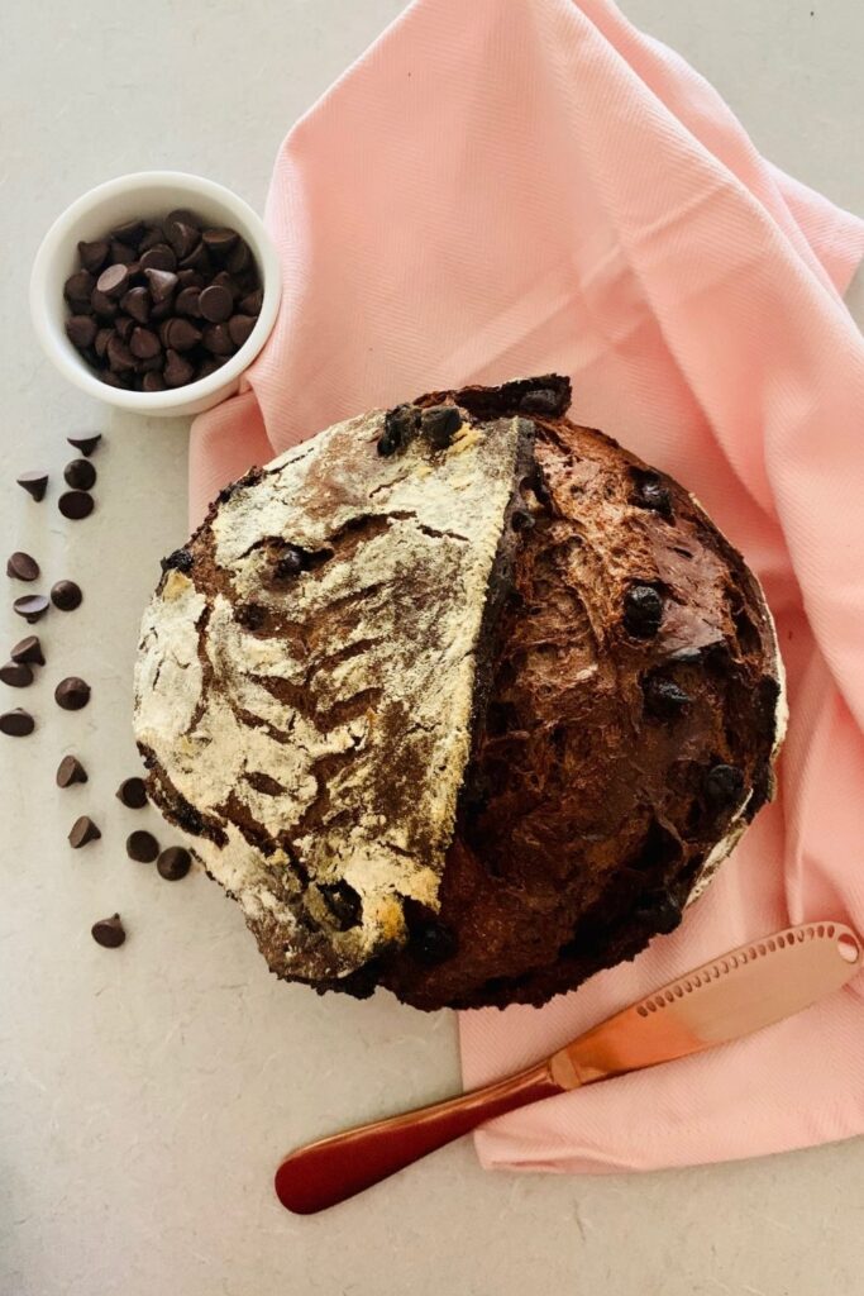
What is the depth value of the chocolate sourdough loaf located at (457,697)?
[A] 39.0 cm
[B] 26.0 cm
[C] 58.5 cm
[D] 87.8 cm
[A] 39.0 cm
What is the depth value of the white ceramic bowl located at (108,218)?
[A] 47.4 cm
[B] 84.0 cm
[A] 47.4 cm
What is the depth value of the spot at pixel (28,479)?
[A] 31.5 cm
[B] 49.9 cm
[B] 49.9 cm
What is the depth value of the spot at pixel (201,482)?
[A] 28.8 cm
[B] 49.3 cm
[B] 49.3 cm
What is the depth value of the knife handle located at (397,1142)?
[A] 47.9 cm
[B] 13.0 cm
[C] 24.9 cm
[A] 47.9 cm
